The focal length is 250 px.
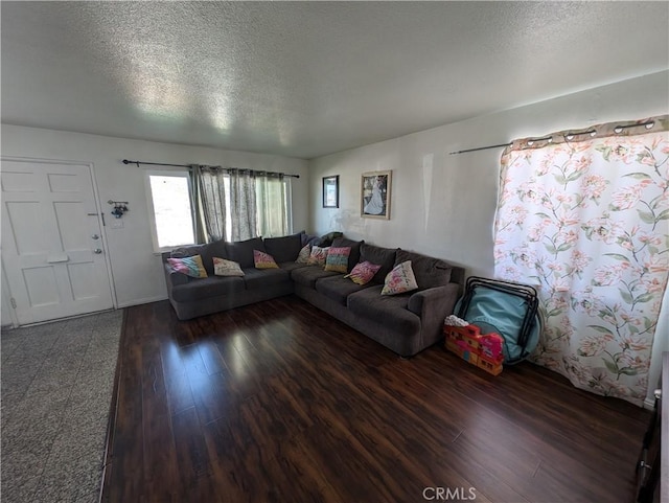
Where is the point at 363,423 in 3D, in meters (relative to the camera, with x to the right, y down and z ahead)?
(0.20, 1.17, 1.73)

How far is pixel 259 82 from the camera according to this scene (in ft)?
5.96

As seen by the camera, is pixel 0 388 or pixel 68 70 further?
pixel 0 388

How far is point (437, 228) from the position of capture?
120 inches

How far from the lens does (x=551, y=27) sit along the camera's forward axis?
126 cm

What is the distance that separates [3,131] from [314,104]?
11.4ft

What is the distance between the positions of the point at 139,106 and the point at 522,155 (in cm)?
345

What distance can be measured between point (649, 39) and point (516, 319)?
2045 mm

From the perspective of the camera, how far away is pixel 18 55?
1479mm

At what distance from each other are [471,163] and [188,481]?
3.37 metres

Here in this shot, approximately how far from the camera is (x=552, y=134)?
6.89 feet

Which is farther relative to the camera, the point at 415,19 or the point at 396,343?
the point at 396,343

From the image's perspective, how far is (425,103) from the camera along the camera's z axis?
87.7 inches

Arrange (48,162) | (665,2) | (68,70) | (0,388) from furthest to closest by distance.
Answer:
(48,162)
(0,388)
(68,70)
(665,2)

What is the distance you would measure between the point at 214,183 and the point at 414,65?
11.3ft

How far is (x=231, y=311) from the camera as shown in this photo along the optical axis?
3.53 meters

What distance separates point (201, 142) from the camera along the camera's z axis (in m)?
3.68

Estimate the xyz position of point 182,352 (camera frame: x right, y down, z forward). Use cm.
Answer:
(-153, 102, 255)

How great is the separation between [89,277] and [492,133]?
5.15 meters

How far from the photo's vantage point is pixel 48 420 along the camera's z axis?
1.76m

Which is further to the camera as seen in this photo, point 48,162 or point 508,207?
point 48,162

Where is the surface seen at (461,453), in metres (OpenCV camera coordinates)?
(0.76, 1.21, 1.52)

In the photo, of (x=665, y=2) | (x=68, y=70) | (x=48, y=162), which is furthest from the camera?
(x=48, y=162)
